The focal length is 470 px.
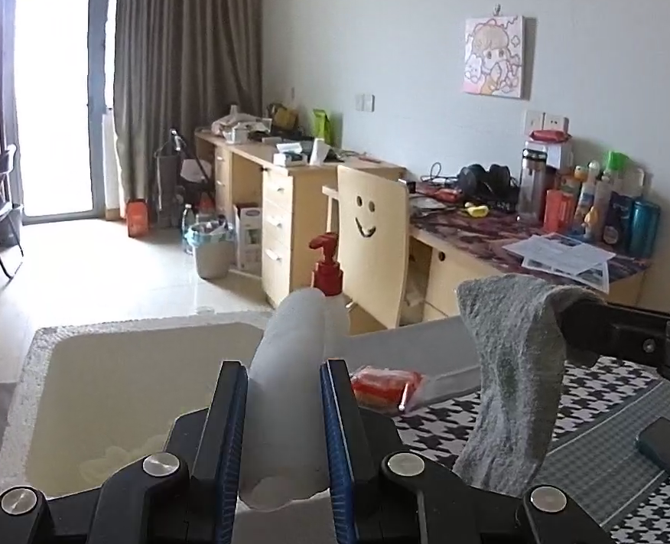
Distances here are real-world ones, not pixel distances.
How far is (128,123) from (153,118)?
198 millimetres

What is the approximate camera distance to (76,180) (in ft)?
11.075

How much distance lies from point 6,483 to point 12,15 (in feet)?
12.945

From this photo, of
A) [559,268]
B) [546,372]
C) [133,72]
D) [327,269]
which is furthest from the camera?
[133,72]

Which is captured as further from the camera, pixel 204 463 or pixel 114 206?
pixel 114 206

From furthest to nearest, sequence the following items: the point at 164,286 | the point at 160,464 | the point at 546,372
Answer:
the point at 164,286, the point at 546,372, the point at 160,464

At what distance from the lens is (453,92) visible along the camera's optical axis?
5.789 ft

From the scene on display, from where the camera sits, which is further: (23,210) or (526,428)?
(23,210)

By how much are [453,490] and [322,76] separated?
2.916 m

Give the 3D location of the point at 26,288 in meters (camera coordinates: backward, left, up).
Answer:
(-2.254, 1.731, -0.107)

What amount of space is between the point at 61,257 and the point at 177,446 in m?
3.151

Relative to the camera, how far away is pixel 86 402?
280 mm

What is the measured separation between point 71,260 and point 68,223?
0.881 m

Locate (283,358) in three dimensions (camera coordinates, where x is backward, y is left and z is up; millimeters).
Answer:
(-125, 14, -23)

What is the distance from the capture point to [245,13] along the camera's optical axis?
11.071 feet

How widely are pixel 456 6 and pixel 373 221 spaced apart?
1.049m

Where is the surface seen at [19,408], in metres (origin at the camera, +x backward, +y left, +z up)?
(-0.203, 0.165, -0.075)

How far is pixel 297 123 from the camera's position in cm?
306.5

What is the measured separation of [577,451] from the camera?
43.2 centimetres

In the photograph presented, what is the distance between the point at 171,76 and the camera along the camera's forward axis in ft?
10.801

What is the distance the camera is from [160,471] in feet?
0.245

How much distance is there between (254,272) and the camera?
8.925ft

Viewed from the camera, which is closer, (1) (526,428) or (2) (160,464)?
(2) (160,464)
